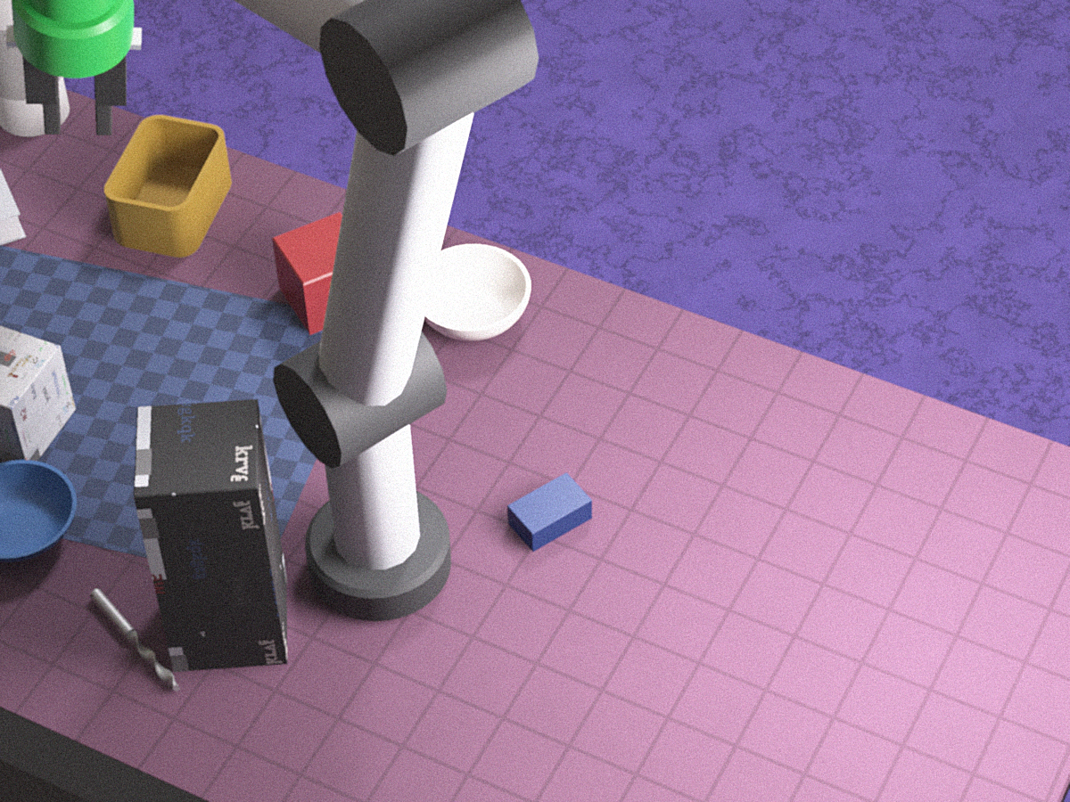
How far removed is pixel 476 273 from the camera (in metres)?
1.913

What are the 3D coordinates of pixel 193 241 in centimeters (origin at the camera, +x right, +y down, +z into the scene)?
(-26.9, -12.6, 194.2)

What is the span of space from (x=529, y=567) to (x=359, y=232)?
424mm

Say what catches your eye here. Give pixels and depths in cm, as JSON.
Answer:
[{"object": "bin", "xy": [168, 185], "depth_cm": 199.7}, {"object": "bowl", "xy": [476, 292], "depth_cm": 191.1}]

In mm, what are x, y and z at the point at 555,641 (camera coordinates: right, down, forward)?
(14, 166, 1700)

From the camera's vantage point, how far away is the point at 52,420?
181.6cm

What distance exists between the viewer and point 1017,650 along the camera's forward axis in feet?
5.536

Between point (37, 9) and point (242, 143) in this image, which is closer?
point (37, 9)

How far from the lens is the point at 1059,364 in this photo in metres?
3.036

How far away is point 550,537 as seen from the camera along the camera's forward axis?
1752 mm

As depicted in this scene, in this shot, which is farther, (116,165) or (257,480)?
(116,165)

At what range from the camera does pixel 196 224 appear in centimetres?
193.9

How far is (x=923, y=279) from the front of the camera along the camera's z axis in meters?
3.135

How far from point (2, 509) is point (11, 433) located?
0.055 m

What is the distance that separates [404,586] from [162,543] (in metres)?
0.190

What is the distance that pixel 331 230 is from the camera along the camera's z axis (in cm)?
188.3

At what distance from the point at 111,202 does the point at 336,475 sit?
40.6cm

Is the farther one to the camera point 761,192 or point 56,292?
point 761,192
